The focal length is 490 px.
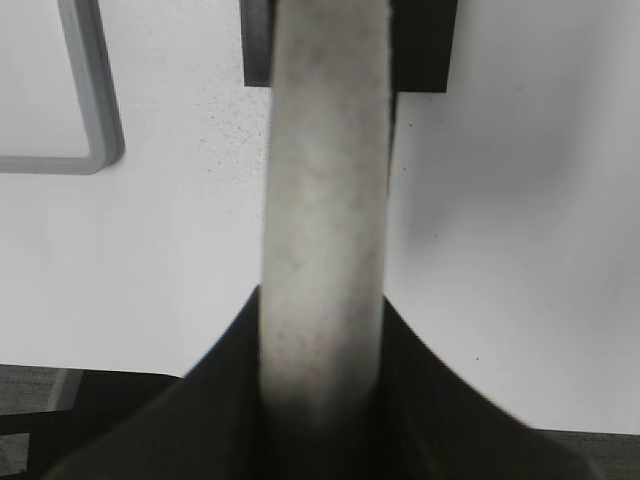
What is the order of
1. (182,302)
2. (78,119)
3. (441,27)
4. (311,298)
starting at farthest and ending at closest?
(182,302)
(78,119)
(441,27)
(311,298)

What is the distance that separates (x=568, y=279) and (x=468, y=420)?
0.19m

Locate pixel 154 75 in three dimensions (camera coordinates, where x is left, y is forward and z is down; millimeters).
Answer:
(65, 192, -57)

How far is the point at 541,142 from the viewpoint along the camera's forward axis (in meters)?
0.20

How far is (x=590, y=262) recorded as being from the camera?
22.2cm

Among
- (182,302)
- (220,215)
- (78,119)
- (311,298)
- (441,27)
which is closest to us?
(311,298)

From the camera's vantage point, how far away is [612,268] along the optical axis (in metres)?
0.22

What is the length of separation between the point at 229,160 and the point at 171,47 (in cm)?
4.8

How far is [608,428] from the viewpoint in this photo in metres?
0.27

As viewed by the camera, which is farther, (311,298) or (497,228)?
(497,228)

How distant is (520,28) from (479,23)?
0.01 metres

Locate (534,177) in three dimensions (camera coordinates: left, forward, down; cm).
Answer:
(-8.8, 20.4, -1.8)

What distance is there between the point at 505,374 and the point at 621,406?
0.224 ft

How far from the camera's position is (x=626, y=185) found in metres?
0.20

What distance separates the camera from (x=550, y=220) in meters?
0.21

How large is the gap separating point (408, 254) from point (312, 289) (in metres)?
0.15

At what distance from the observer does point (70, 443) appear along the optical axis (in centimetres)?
49.2

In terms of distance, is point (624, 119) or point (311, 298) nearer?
point (311, 298)

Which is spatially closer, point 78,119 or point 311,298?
point 311,298

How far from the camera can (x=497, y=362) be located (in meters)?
0.25

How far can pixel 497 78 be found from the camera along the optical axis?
186 mm

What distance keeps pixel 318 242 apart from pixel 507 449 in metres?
0.04

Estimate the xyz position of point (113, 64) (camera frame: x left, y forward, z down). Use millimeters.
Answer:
(80, 191, -61)
